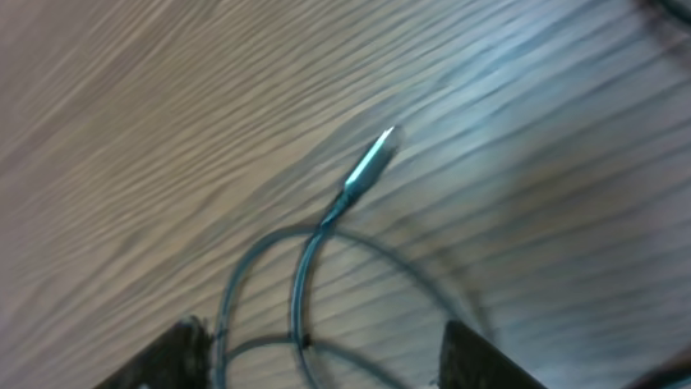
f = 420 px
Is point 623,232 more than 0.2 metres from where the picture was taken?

no

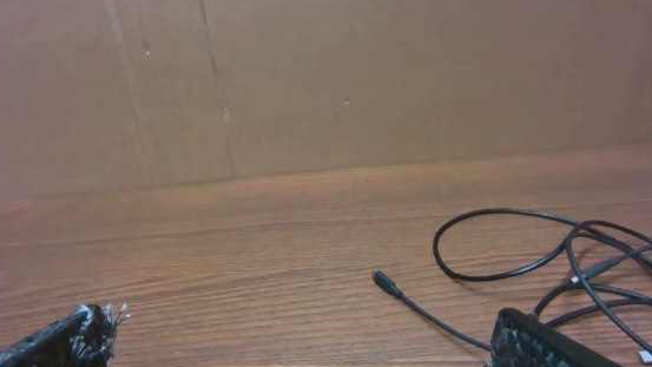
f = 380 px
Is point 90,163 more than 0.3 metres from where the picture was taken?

yes

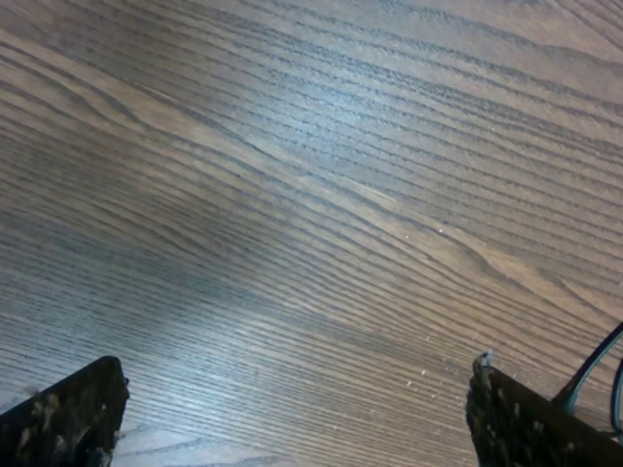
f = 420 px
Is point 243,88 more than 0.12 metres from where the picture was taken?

yes

